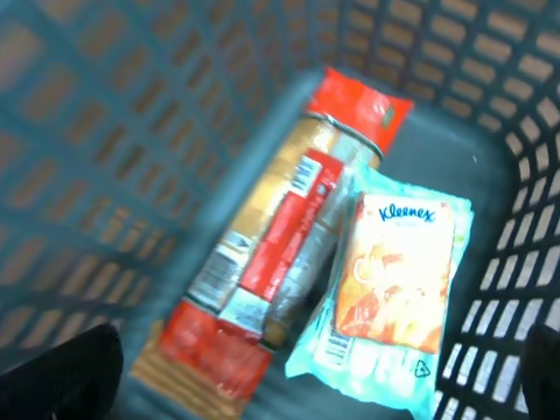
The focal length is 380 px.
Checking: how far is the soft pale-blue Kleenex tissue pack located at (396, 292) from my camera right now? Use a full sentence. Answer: The picture puts the soft pale-blue Kleenex tissue pack located at (396, 292) at a depth of 183 millimetres.
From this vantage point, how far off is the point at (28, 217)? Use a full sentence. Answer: Along the camera's viewing axis, the point at (28, 217) is 192 millimetres out.
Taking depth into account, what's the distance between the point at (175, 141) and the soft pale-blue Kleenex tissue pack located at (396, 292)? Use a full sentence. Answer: In the real scene, the point at (175, 141) and the soft pale-blue Kleenex tissue pack located at (396, 292) are separated by 170 millimetres, point to point.
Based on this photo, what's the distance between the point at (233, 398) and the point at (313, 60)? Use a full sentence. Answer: Measured in 3D, the distance from the point at (233, 398) to the point at (313, 60) is 289 millimetres.
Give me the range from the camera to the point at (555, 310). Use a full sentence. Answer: From where the picture was taken, the point at (555, 310) is about 185 millimetres away.
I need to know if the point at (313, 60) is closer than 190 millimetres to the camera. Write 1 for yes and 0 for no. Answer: 0
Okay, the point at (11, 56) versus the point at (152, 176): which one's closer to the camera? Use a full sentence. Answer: When the point at (11, 56) and the point at (152, 176) are compared by distance to the camera, the closer is the point at (11, 56).
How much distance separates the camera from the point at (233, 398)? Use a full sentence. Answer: The point at (233, 398) appears at a camera distance of 275 millimetres.
